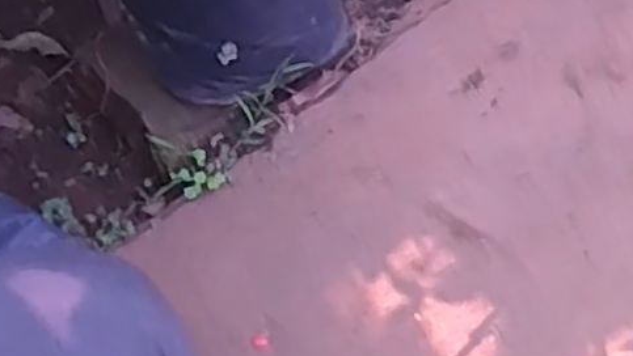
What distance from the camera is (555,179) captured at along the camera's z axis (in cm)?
84.9

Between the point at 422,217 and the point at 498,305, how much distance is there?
0.110 meters

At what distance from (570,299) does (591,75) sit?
0.253m

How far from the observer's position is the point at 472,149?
88.5 cm

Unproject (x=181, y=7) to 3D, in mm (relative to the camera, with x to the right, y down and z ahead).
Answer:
(-121, -155, 794)

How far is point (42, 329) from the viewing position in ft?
1.127

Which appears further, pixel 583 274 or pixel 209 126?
pixel 209 126

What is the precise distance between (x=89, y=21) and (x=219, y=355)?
514 mm

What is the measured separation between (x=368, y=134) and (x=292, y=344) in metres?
0.236

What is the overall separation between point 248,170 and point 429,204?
182mm

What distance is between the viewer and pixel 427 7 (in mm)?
996

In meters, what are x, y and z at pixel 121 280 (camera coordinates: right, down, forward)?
(-0.078, 0.041, 0.365)

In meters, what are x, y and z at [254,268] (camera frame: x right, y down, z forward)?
(-0.055, 0.082, 0.814)

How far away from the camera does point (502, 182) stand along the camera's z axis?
0.854 metres

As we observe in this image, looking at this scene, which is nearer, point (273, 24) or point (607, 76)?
point (273, 24)

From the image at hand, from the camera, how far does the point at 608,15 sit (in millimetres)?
942

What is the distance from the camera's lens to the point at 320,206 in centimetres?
85.6

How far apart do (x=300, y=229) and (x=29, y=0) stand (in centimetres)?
55.6

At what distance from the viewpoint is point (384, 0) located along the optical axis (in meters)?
1.061

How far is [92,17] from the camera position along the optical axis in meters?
1.097

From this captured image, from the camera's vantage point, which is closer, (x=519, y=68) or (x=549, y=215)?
(x=549, y=215)
